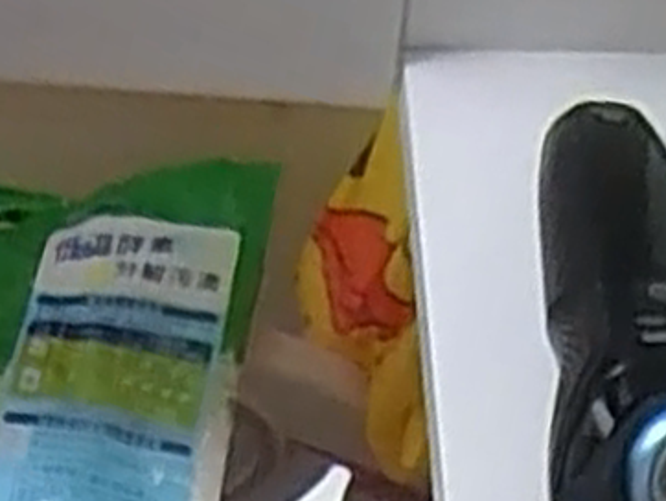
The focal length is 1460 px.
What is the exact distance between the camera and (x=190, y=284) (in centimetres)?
74.2

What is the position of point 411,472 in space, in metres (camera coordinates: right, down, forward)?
(0.042, 0.120, 0.790)

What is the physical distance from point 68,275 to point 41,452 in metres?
0.099

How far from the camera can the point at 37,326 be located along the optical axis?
71.9 cm

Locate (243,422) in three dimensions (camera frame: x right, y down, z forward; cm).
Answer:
(-4.8, 9.4, 78.8)

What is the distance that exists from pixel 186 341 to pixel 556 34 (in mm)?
337

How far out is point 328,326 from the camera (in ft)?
2.664

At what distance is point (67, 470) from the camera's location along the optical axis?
672mm

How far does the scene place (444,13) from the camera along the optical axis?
0.438 m

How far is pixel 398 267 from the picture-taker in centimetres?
72.1

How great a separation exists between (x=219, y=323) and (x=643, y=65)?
34.4cm

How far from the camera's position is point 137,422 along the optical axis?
69.2 cm

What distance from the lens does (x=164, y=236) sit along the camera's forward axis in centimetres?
75.4

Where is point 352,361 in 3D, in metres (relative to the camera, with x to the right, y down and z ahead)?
(0.010, 0.061, 0.796)

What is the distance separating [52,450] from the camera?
2.218ft
